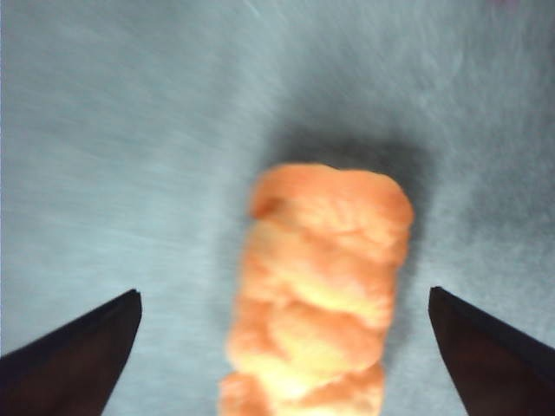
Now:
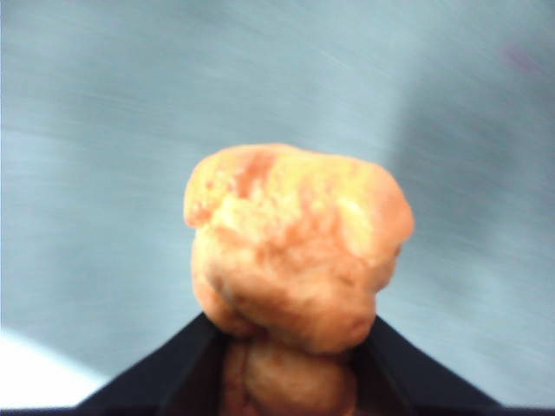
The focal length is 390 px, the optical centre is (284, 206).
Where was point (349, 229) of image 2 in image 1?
moved
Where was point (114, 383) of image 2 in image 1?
on the gripper
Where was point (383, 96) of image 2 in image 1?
[272, 35]
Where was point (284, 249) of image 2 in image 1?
moved
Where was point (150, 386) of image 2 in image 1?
on the gripper
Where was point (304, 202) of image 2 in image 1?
moved
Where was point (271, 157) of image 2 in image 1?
moved
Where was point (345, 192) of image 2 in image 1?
moved
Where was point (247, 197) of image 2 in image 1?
moved
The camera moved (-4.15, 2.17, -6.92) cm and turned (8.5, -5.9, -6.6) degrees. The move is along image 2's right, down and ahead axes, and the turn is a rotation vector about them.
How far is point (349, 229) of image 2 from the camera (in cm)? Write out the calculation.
Same point in image 1: it moved, so can't triangulate
Depth ~ 7.9 cm
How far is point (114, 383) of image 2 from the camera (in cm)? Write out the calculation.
Same point in image 1: it moves with the camera, so can't triangulate
Depth ~ 7.3 cm
